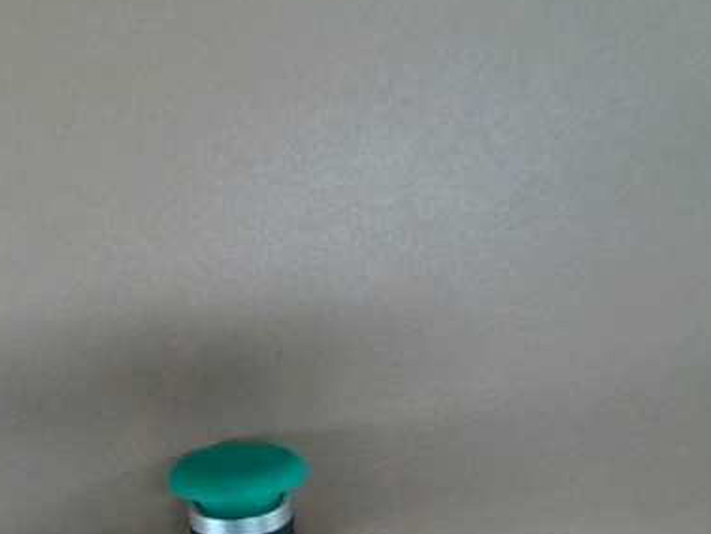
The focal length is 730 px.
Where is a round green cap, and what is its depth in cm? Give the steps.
Location: (234, 480)
Edges: (168, 480), (302, 480)
Size in the image = 302 - 168 = 134 px
Real size ≈ 3.8 cm
Distance from the camera = focal length * real size / size in the image = 730 * 3.8 / 134 = 20.7 cm
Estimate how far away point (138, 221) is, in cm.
21.5
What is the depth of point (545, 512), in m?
0.23
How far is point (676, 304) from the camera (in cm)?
22.0
